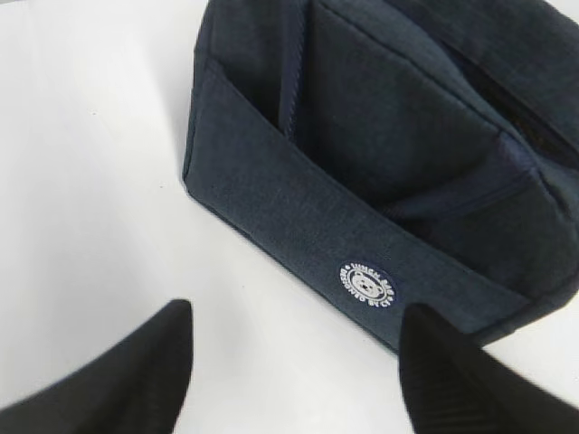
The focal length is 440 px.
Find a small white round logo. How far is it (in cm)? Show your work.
Position in the image: (365, 282)
Edges: (340, 274), (393, 296)
Size in pixels = √((393 - 340)² + (296 - 274)²) = 57 px
Real size ≈ 3.4 cm
Distance from the camera = focal length × real size / size in pixels = 440 × 3.4 / 57 = 26.2 cm
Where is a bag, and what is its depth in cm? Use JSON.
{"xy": [389, 144], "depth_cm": 20.5}
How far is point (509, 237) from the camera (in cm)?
19.0
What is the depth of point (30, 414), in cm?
6.4
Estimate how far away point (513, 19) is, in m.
0.246
